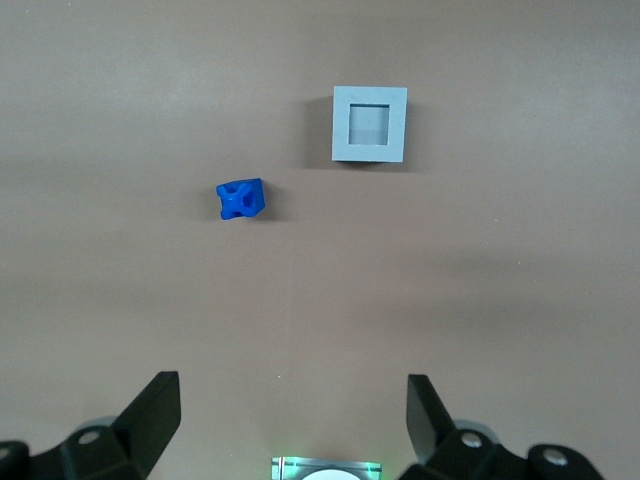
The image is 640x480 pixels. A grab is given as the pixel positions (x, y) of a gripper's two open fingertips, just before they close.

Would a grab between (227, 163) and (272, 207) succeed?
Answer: No

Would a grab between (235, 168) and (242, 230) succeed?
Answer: Yes

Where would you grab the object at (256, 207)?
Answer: [[211, 212], [267, 185]]

